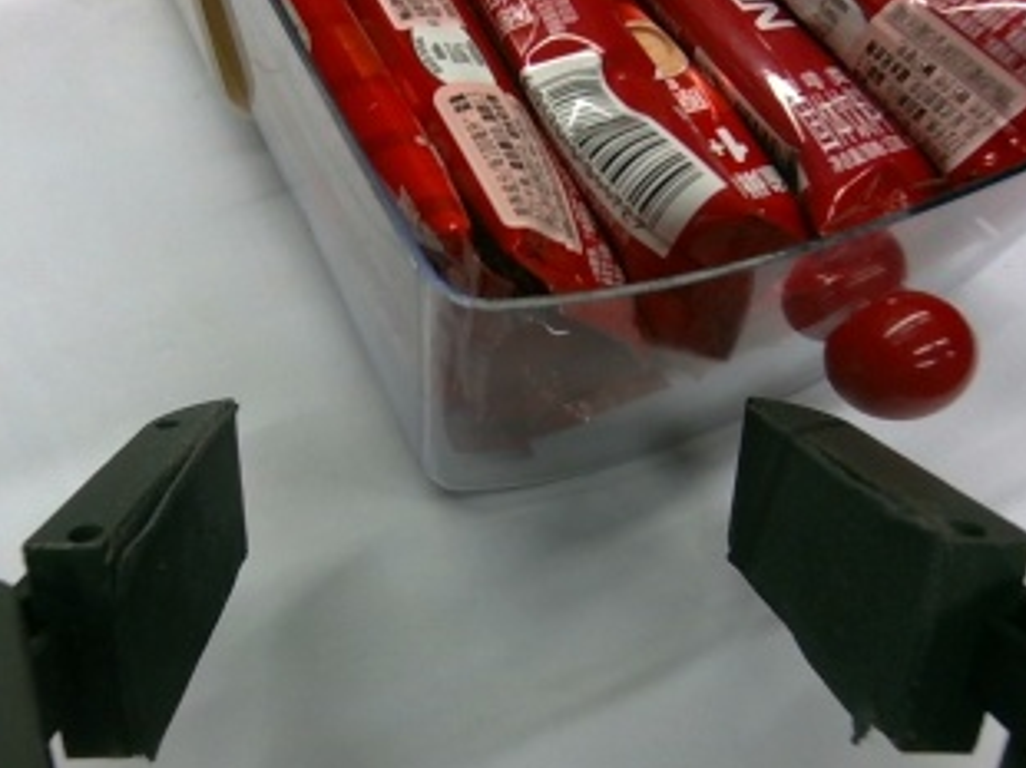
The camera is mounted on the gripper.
true width of the red ball knob - 17 mm.
